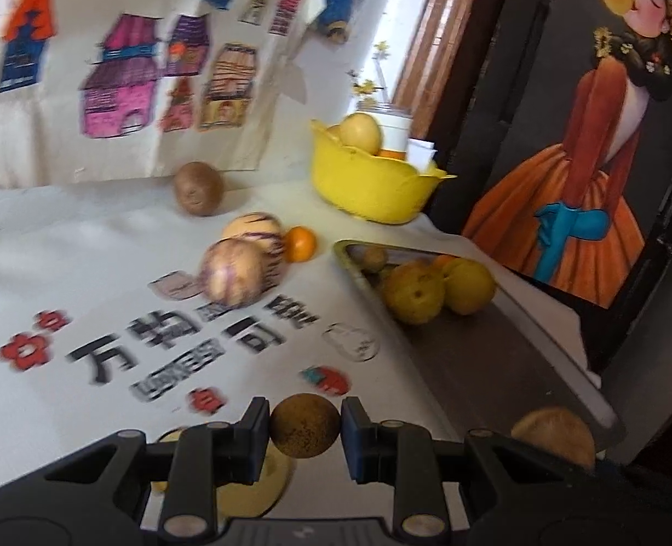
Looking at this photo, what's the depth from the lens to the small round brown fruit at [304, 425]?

Estimated at 13.0 cm.

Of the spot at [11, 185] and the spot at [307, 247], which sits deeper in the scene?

The spot at [307, 247] is more distant.

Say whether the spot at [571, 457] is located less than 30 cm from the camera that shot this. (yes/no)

yes

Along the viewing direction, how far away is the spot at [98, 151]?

Maybe 28.9 cm.

